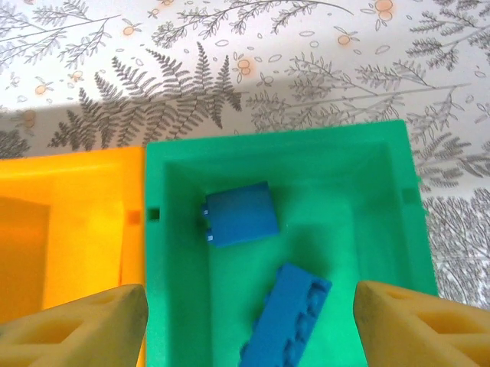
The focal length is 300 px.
Are the jaws located left of the yellow-orange bin located at (x=72, y=245) in this frame?
(a) No (b) Yes
Answer: a
Which side of the blue brick located at (x=283, y=329) is the yellow-orange bin located at (x=72, y=245) on in the image, left or right?
(a) right (b) left
Answer: b
in the photo, does the yellow-orange bin located at (x=72, y=245) have to go down or up to get to the blue brick located at (x=283, y=329)?
(a) up (b) down
Answer: b
